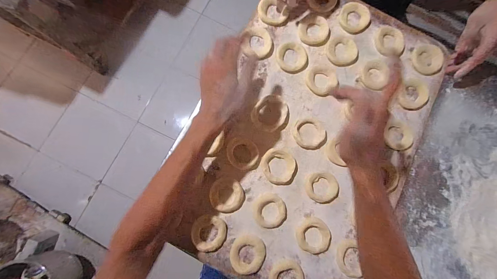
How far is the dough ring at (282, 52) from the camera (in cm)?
45.7
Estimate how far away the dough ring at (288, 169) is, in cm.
43.0
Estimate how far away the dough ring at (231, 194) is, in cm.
41.7
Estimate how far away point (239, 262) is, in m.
0.399
